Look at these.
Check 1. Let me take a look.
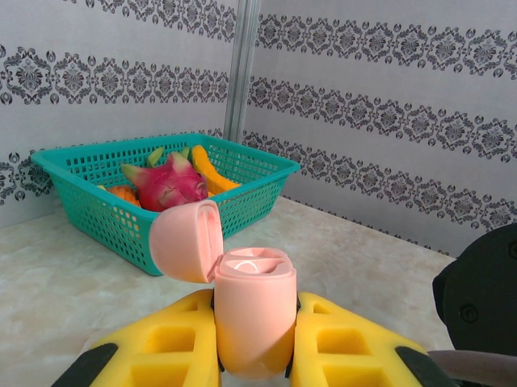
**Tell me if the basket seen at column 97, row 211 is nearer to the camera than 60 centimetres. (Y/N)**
Y

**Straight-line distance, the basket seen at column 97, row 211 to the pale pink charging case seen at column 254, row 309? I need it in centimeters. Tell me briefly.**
Somewhere around 37.2 centimetres.

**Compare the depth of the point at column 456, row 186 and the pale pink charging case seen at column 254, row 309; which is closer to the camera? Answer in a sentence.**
The pale pink charging case seen at column 254, row 309 is nearer.

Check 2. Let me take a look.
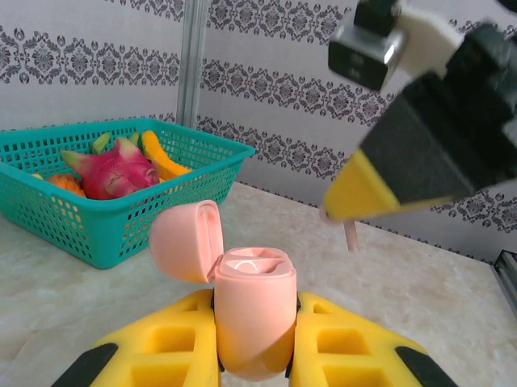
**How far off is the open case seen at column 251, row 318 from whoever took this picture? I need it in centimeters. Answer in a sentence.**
That's 6.9 centimetres.

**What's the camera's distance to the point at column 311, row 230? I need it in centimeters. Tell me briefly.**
54.8 centimetres.

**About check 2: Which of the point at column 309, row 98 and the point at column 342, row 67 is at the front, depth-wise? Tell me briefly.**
The point at column 342, row 67.

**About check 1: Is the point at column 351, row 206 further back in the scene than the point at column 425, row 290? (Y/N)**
Y

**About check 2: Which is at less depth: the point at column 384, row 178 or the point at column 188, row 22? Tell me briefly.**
The point at column 384, row 178, it seems.

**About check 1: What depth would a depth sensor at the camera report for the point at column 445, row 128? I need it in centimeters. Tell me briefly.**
Estimated at 58.4 centimetres.

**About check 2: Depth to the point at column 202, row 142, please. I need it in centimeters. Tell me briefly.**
60.9 centimetres, roughly.

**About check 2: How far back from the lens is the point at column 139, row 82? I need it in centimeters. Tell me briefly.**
About 63.8 centimetres from the camera.

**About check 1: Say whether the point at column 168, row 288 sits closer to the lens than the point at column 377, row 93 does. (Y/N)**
Y

